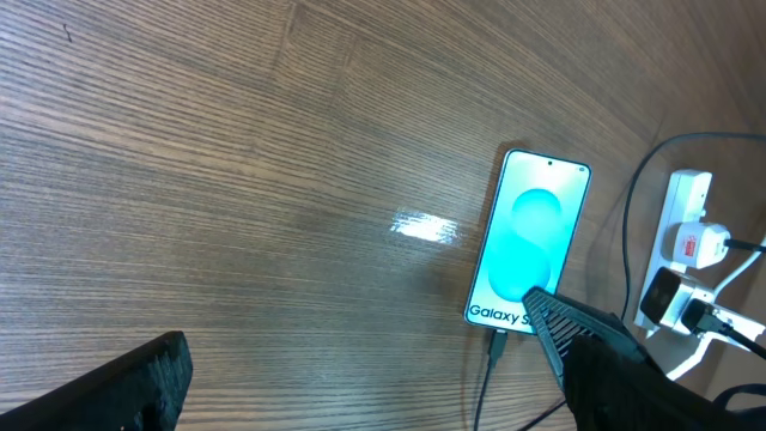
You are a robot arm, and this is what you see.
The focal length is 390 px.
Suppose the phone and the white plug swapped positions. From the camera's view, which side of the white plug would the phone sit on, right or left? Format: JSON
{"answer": "right"}
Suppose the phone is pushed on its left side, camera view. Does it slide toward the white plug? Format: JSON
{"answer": "yes"}
